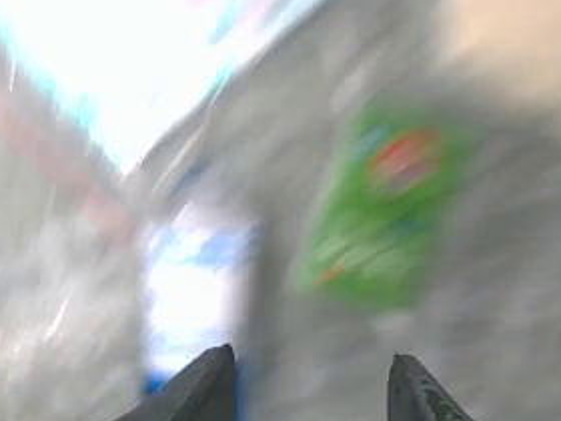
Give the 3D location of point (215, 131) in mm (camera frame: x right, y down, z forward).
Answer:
(-19, -24, 244)

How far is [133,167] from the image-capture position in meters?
0.245

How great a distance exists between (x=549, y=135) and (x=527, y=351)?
0.073 m

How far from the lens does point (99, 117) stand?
23.4 cm

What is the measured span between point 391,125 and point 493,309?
7.5 centimetres

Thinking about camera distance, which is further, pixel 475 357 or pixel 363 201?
pixel 475 357

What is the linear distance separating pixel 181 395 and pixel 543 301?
175mm

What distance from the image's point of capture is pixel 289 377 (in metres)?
0.258

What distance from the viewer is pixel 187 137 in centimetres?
24.4

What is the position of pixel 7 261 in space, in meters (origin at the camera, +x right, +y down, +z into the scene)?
(-0.084, 0.016, 0.248)

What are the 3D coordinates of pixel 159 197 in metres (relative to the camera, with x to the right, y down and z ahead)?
(-0.037, -0.004, 0.247)

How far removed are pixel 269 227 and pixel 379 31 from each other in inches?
2.71

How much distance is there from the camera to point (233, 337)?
22.9 centimetres

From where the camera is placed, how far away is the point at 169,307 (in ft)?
0.734

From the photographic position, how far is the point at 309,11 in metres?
0.230

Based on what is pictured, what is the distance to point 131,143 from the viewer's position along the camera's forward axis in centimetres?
23.8

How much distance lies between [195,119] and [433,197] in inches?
2.98

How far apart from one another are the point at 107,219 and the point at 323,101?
0.249ft

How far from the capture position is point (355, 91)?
0.243 meters

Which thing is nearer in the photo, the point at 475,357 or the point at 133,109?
the point at 133,109
